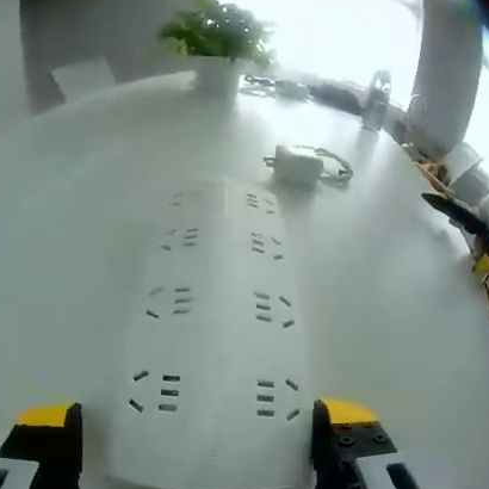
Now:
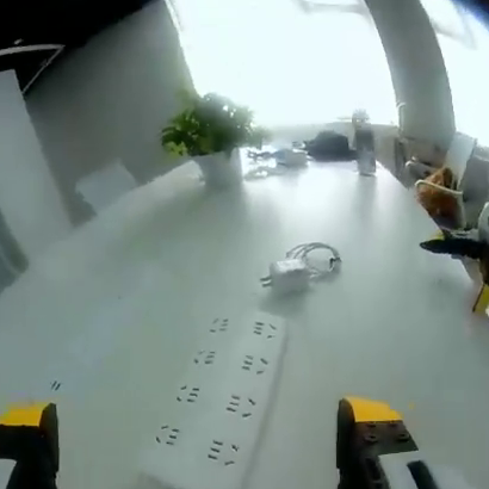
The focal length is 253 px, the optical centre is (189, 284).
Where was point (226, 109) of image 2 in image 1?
[242, 22]
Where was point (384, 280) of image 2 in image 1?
[390, 212]
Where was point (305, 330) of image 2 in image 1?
[309, 225]
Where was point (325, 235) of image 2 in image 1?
[326, 152]
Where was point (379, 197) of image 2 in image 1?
[381, 150]
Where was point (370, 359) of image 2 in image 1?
[383, 281]
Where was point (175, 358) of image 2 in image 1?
[132, 223]
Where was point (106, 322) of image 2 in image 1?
[50, 184]
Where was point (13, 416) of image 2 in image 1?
on the gripper
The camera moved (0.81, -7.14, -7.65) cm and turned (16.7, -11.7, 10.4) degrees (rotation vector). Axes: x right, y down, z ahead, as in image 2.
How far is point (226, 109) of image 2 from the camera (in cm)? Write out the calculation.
In image 1: (242, 22)
Lens distortion: too large to triangulate
Depth by eye ≈ 67.1 cm
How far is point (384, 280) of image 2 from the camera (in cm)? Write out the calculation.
In image 1: (390, 212)
Lens distortion: too large to triangulate
Depth by eye ≈ 28.0 cm
